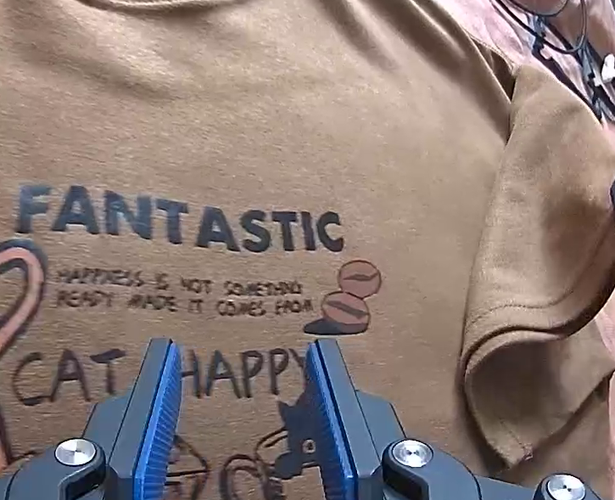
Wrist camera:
The spot at pixel (319,49) sits 224 mm from the camera.
The camera's distance to the spot at pixel (612,452) is greater than its distance to the spot at pixel (566,495) by 186 mm.
Out of the spot at pixel (390,390) and the spot at pixel (143,276), the one further from the camera is the spot at pixel (390,390).
Measured from the camera, the spot at pixel (456,490) is 75 mm away.
The spot at pixel (121,412) is at a depth of 90 mm.
